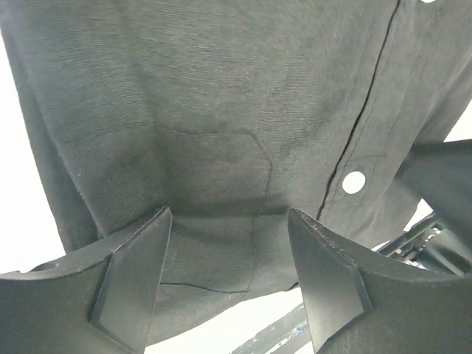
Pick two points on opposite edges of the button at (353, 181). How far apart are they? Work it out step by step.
Physical span ≈ 1.4 cm
Edge pixels: (345, 190), (362, 173)
Span in pixels = √((362 - 345)² + (190 - 173)²) = 24 px
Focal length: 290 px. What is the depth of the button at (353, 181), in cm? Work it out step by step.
Distance = focal length × physical span / span in pixels = 290 × 1.4 / 24 = 16.9 cm
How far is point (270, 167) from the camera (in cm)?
14.2
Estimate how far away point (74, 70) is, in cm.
9.2
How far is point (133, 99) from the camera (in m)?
0.104
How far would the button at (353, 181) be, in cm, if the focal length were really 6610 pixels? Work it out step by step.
Distance = focal length × physical span / span in pixels = 6610 × 1.4 / 24 = 385.6 cm
